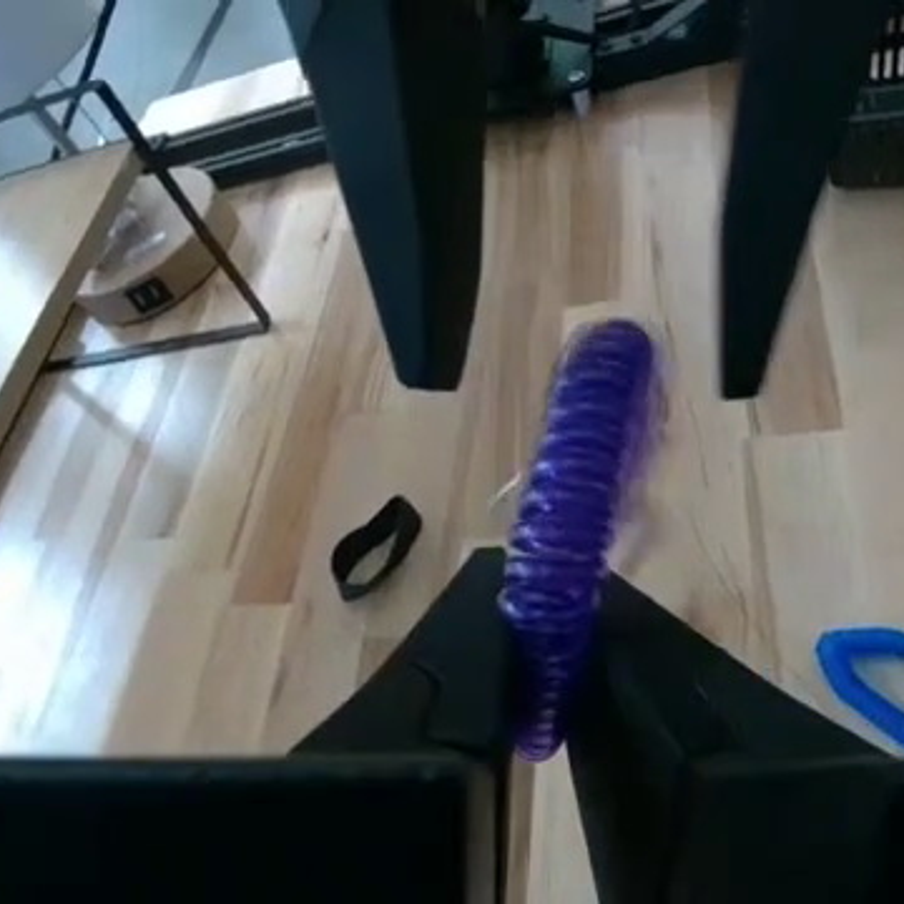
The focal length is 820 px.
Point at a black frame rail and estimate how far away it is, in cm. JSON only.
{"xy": [71, 96], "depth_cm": 45.5}
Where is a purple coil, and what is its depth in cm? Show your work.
Position in the image: (606, 385)
Edge pixels: (525, 690), (627, 322)
Span in pixels = sqrt((627 - 525)^2 + (690 - 322)^2) = 382 px
Actual span: about 4.2 cm
Depth = focal length * actual span / span in pixels = 820 * 4.2 / 382 = 9.0 cm
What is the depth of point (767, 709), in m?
0.065
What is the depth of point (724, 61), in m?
0.543
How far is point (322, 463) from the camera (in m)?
0.463
